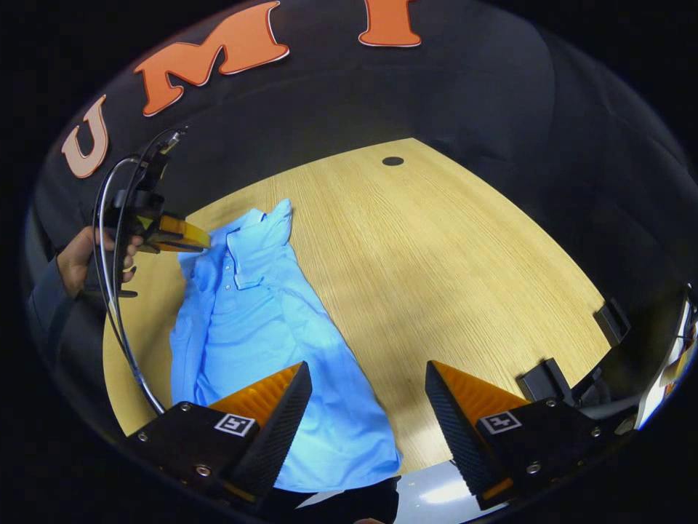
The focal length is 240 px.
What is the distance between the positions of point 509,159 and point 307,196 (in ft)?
1.887

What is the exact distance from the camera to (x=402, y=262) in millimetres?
308

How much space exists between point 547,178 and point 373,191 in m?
0.539

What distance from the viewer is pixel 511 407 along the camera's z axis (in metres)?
0.064

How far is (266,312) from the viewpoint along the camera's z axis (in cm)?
29.4

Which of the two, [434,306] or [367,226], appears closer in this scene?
[434,306]

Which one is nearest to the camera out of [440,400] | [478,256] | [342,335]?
[440,400]

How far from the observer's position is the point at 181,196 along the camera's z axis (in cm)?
50.4

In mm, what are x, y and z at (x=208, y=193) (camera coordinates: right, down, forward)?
(-395, -216, 543)

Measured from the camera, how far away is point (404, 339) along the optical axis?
23.7cm

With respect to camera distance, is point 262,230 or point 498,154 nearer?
point 262,230

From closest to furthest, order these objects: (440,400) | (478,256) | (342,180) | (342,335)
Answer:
(440,400) < (342,335) < (478,256) < (342,180)

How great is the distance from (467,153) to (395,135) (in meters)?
0.226

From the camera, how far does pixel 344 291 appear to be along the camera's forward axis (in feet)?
0.970

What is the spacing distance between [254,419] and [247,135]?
58.7cm

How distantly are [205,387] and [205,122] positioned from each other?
57.5 cm

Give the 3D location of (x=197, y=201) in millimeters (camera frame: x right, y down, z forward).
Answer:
(-435, -198, 545)

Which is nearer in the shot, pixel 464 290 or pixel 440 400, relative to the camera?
pixel 440 400

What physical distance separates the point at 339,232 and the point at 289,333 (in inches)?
7.68

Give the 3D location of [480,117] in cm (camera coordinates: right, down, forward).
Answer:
(35.0, -45.7, 44.8)

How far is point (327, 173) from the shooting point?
1.713ft

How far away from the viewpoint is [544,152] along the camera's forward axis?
1.327 feet

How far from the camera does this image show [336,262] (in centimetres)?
33.1
